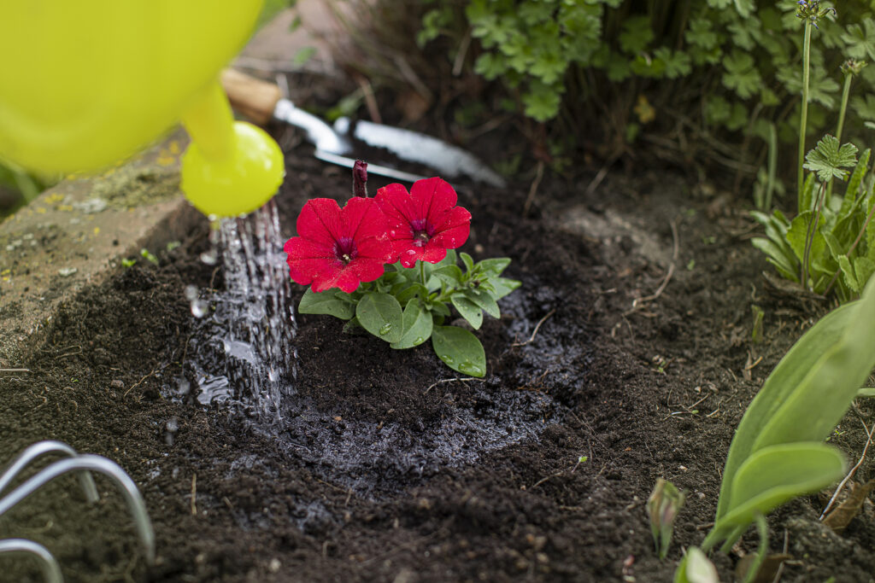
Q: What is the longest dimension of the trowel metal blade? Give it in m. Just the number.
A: 0.159
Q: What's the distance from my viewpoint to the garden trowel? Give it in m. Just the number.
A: 0.746
